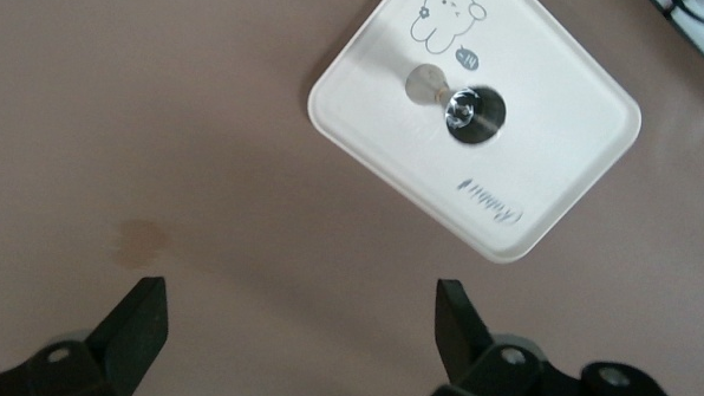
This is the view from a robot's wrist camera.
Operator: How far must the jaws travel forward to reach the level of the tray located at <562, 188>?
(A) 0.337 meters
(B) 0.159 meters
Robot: (A) 0.337 meters
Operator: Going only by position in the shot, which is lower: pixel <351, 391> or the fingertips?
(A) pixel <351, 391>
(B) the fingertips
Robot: (A) pixel <351, 391>
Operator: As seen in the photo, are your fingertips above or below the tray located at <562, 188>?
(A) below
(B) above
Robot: (A) below
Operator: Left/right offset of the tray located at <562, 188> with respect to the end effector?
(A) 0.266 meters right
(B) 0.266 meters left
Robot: (A) 0.266 meters right
